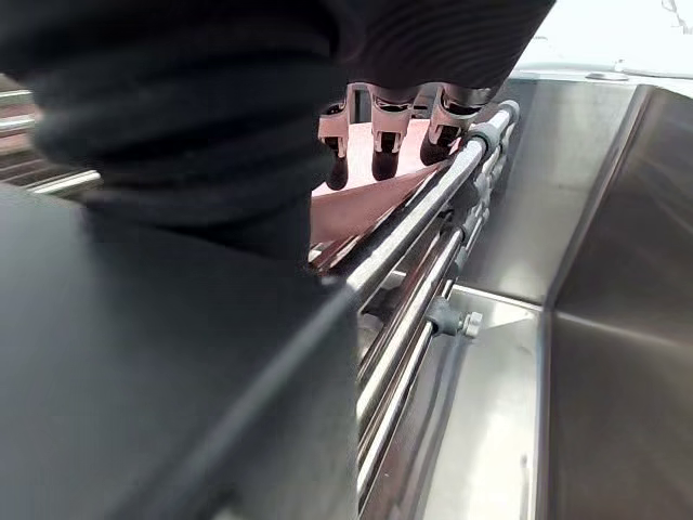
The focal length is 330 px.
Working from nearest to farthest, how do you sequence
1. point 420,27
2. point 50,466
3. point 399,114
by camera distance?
point 50,466 < point 420,27 < point 399,114

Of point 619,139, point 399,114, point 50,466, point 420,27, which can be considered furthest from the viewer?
point 619,139

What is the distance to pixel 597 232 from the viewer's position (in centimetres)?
26.6

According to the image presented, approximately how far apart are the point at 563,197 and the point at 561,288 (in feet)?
0.28

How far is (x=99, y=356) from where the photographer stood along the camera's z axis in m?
0.04

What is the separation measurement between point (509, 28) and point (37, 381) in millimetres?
89

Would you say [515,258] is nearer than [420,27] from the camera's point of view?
No

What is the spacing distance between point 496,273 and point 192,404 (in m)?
0.35

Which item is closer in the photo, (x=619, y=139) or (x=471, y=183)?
(x=471, y=183)

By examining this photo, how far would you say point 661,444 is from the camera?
0.16m

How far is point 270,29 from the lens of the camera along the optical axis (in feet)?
0.14

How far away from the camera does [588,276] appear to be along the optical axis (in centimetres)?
27.2

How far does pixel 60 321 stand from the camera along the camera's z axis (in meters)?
0.04

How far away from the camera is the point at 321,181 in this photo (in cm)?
6.0

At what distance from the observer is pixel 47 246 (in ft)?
0.17

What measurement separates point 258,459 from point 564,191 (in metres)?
0.32

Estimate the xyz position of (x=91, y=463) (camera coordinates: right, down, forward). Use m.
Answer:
(-0.024, 0.019, 0.032)

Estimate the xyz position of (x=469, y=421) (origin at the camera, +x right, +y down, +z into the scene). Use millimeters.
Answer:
(101, 115, 253)

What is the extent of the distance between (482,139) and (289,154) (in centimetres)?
14.1

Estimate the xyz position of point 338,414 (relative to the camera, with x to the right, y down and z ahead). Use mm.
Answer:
(0, 23, 54)

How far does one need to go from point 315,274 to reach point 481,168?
14.2cm

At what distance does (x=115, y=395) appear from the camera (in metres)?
0.04
